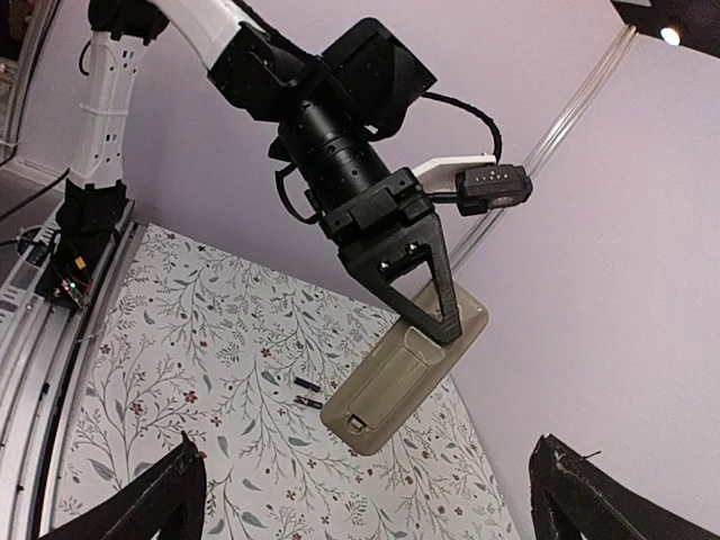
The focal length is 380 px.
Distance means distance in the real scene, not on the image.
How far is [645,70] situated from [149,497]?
1005mm

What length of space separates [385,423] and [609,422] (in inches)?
20.33

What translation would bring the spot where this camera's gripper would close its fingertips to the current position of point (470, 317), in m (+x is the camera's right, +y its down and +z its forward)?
(0.069, -0.020, 0.147)

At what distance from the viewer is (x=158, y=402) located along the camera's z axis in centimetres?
40.7

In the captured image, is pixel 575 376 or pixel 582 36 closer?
pixel 575 376

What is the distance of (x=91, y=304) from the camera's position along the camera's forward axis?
0.443 m

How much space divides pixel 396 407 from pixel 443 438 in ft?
1.646

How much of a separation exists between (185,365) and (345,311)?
1.324 ft

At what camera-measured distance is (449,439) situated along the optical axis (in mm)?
669

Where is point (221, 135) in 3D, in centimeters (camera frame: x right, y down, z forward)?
(-25.6, -24.0, 64.0)

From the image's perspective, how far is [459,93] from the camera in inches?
27.48

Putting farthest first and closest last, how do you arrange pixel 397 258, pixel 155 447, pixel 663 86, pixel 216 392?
pixel 663 86 → pixel 216 392 → pixel 155 447 → pixel 397 258

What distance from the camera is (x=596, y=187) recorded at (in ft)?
2.234

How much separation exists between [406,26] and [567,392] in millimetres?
723

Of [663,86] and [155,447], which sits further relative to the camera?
[663,86]

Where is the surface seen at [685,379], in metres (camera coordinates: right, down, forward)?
(0.506, 0.175, 0.432)

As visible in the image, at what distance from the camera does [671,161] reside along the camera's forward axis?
1.787ft

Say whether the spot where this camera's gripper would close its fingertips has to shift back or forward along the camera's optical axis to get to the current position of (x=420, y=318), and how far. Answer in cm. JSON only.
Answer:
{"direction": "forward", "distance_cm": 14.4}

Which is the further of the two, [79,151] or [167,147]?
[167,147]

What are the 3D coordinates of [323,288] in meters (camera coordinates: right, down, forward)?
(-0.091, 0.050, 0.918)

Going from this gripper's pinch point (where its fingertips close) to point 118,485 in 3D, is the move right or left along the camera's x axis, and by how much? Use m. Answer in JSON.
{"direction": "left", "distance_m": 0.253}

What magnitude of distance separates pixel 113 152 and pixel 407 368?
0.429m

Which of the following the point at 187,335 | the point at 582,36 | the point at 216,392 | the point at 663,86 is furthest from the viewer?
the point at 582,36

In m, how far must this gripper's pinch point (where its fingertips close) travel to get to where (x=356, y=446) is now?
0.158

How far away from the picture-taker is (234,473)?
1.301 feet

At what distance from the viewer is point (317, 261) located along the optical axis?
86.9cm

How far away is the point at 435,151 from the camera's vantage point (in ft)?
2.516
